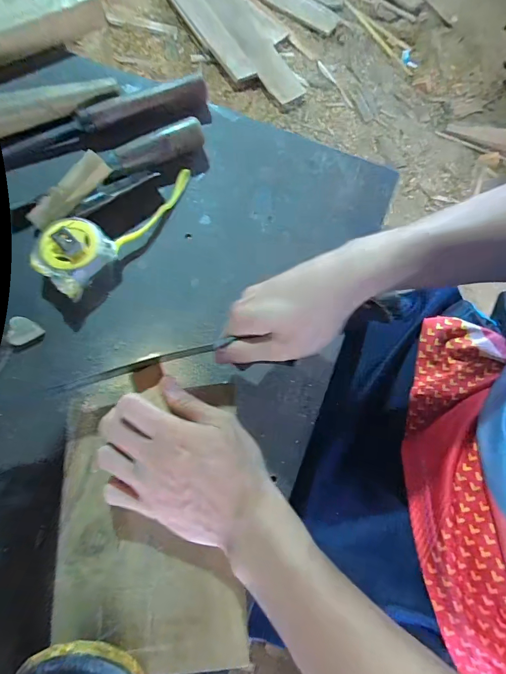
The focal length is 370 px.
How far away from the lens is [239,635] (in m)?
0.282

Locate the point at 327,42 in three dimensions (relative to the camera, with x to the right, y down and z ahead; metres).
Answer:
(0.317, -1.246, 1.579)

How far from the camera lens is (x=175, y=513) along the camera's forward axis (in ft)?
0.909

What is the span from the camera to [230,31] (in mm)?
1473

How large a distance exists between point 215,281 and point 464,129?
1588mm

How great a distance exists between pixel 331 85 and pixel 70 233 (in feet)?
5.167

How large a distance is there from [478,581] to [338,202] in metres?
0.385

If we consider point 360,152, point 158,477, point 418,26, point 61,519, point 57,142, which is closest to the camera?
point 158,477

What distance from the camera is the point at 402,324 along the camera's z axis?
1.359 ft

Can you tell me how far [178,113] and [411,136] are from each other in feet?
4.384

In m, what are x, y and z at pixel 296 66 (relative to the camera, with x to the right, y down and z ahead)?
(0.182, -1.130, 1.557)

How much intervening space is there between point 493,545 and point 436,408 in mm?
118

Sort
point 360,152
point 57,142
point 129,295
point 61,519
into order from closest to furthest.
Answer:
point 61,519
point 129,295
point 57,142
point 360,152

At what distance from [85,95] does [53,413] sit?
1.148 ft

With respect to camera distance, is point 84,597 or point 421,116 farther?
point 421,116

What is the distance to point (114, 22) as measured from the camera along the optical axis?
147.5 cm

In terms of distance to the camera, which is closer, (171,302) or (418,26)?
(171,302)

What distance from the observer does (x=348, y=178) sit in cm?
44.1

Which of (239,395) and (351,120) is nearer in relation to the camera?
(239,395)

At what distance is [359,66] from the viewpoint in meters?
1.570

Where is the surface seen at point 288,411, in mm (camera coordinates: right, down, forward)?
(34, 72, 357)

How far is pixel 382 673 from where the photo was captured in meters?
0.205

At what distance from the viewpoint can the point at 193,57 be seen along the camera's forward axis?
150.0cm
